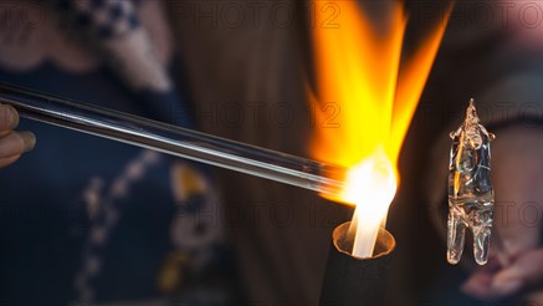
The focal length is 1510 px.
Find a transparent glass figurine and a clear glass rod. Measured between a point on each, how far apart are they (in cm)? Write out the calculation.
Transparent glass figurine: at (470, 188), depth ≈ 61.1 cm
Clear glass rod: at (168, 137), depth ≈ 59.8 cm
Offset across the image ≈ 12.2 cm
Depth offset = 61.1 - 59.8 = 1.3 cm
Straight-line distance = √(offset across the image² + depth offset²) = √(12.2² + 1.3²) = 12.3 cm
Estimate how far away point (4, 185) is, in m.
0.838
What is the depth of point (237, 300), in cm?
88.1
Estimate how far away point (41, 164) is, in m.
0.834
